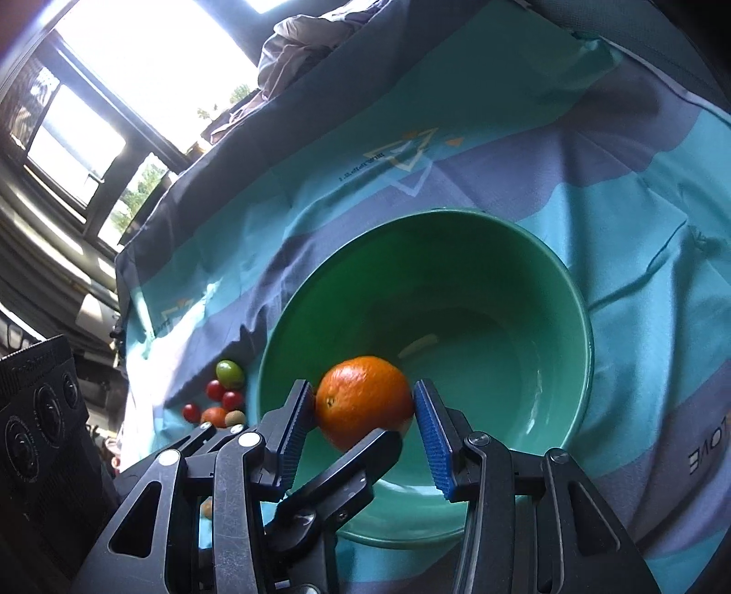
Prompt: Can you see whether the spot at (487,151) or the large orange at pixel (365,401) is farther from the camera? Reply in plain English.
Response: From the camera's viewpoint, the farther of the spot at (487,151) and the large orange at pixel (365,401) is the spot at (487,151).

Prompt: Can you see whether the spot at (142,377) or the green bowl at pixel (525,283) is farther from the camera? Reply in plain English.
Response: From the camera's viewpoint, the farther of the spot at (142,377) and the green bowl at pixel (525,283) is the spot at (142,377).

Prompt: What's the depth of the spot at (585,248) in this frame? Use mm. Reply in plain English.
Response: The distance between the lens and the spot at (585,248) is 186 millimeters.

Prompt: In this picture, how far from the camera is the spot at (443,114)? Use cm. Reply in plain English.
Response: The camera sees the spot at (443,114) at a depth of 38.6 centimeters.

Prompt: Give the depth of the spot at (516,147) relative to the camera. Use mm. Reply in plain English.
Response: The estimated depth of the spot at (516,147) from the camera is 294 millimeters.

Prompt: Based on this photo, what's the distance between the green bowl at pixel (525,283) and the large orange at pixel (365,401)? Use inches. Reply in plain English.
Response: The green bowl at pixel (525,283) and the large orange at pixel (365,401) sit about 4.9 inches from each other.

